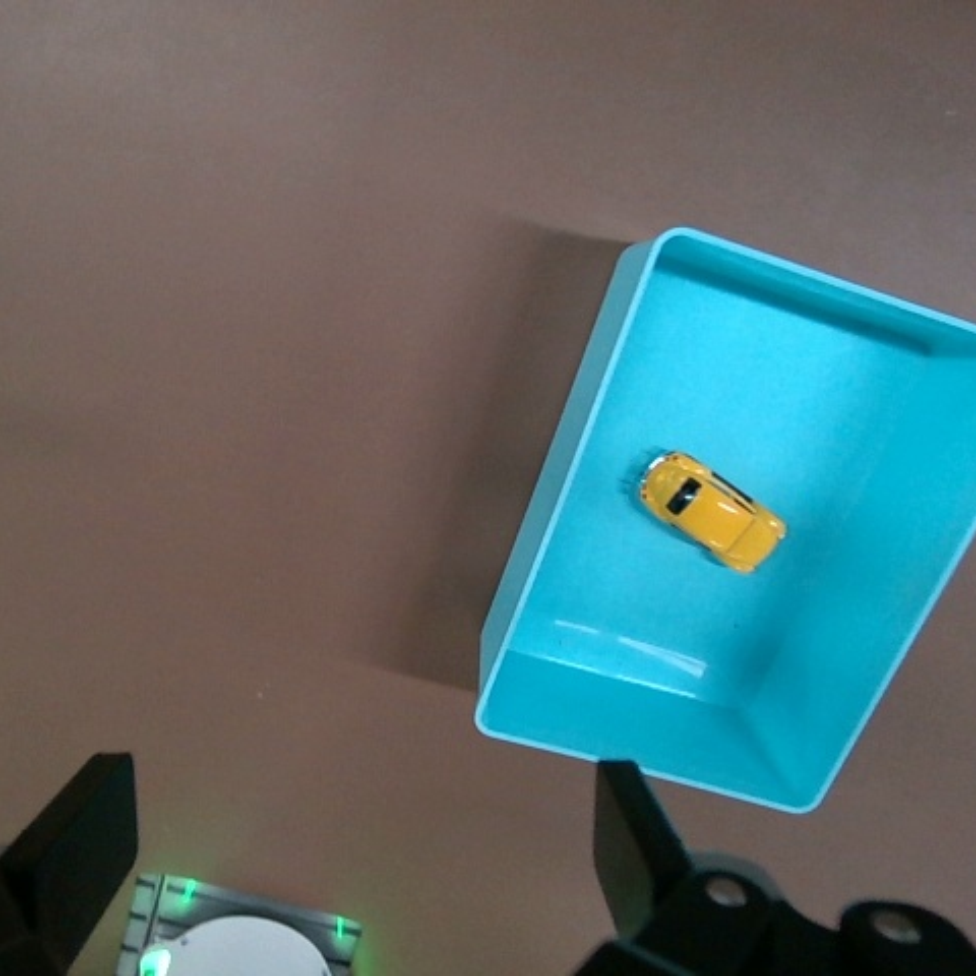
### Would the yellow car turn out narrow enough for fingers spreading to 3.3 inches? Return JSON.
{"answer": true}

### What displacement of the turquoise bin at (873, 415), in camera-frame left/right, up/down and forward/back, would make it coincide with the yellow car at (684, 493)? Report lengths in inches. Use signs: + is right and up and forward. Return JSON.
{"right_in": -5.2, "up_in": -2.1, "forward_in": -0.5}

